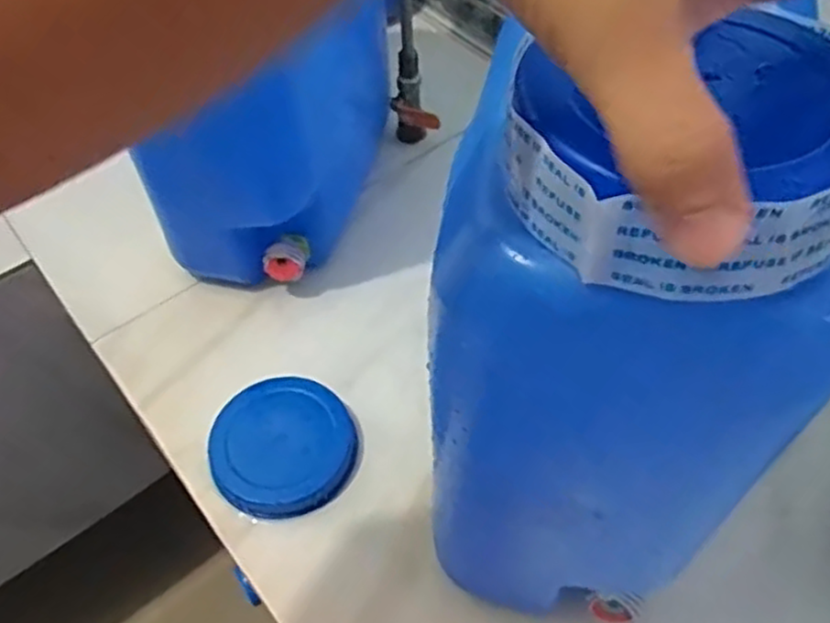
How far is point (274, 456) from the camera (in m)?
0.602
